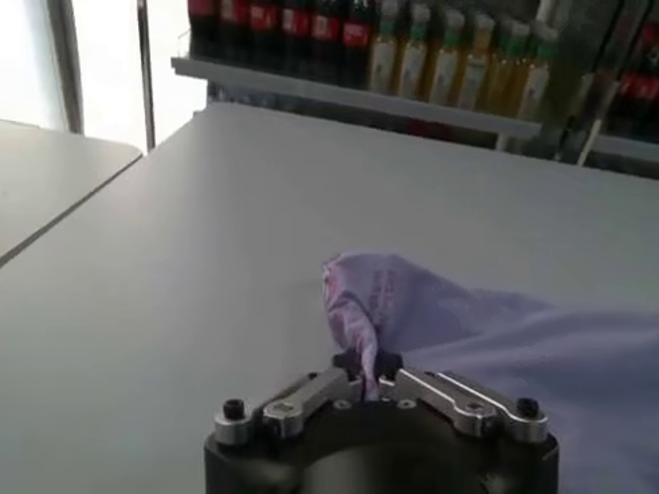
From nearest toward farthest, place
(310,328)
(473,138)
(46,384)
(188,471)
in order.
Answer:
1. (188,471)
2. (46,384)
3. (310,328)
4. (473,138)

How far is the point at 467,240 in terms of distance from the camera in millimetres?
375

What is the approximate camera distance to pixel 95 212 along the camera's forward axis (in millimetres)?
326

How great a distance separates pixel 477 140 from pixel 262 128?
0.956m

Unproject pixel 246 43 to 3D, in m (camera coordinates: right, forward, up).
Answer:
(-0.194, 1.044, 0.475)

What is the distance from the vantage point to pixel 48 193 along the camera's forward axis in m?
0.339

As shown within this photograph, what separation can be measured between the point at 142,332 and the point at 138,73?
5.743ft

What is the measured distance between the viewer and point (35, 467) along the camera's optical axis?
0.567 ft

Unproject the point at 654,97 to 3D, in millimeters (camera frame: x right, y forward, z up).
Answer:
(759, 1013, 348)

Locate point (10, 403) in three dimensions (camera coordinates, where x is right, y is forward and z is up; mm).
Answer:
(-140, 194, -68)

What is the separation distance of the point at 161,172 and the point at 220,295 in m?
0.177

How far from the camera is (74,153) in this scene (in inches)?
15.76

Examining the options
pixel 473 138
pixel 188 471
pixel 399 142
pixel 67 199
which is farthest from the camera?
pixel 473 138

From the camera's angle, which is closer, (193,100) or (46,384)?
(46,384)

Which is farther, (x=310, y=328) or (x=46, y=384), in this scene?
(x=310, y=328)

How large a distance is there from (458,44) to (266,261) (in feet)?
2.982

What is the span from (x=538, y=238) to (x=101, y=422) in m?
0.366

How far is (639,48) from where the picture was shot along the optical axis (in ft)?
3.192

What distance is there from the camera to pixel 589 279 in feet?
1.150

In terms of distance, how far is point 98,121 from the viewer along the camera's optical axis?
1826 mm

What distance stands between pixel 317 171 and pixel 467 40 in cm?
76.0

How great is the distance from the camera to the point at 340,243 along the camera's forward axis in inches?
13.44

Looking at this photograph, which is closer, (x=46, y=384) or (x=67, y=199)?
(x=46, y=384)
